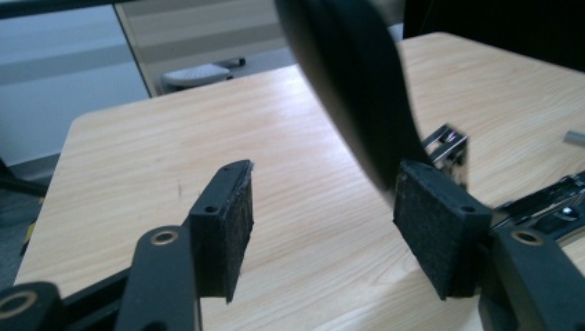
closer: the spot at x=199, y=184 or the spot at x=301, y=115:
the spot at x=199, y=184
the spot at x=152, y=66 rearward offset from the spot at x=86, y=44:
20.0 cm
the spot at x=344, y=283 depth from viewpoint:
24.0 cm
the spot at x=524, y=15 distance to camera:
119.3 cm
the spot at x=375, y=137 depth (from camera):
9.8 cm
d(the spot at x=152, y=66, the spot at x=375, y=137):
153.6 cm
